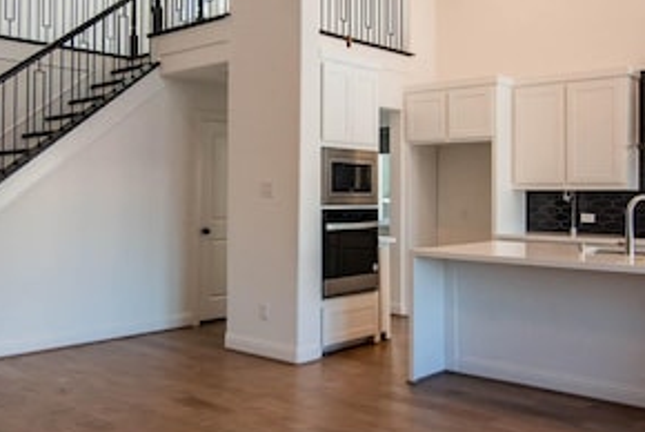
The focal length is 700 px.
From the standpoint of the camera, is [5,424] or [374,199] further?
[374,199]

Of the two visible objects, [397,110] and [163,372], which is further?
[397,110]

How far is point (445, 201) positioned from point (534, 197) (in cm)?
100

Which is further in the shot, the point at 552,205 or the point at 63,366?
the point at 552,205

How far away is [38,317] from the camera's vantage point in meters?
5.73

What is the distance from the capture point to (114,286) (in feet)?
20.6

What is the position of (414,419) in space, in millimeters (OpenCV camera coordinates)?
(531, 1194, 4209)

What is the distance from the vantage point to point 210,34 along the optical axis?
624cm

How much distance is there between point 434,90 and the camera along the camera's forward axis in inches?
285

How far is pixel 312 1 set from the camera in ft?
18.3

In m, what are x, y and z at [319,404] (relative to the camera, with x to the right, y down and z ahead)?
(-0.03, 1.19, 4.48)

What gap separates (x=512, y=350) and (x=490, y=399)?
534 millimetres

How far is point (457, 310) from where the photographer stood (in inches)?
209

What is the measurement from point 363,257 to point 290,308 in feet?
2.99

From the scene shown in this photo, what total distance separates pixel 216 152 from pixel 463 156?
272 cm

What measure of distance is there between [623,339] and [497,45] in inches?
158

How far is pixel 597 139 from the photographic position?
262 inches

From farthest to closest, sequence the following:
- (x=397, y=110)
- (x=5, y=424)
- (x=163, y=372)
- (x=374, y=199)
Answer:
1. (x=397, y=110)
2. (x=374, y=199)
3. (x=163, y=372)
4. (x=5, y=424)

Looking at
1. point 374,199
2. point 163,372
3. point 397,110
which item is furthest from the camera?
point 397,110

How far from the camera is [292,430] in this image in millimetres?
3971

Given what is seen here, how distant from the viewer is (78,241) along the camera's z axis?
19.6ft

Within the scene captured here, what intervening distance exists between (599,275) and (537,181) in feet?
8.07

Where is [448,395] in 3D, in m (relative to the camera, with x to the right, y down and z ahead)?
(0.82, 1.18, 4.74)
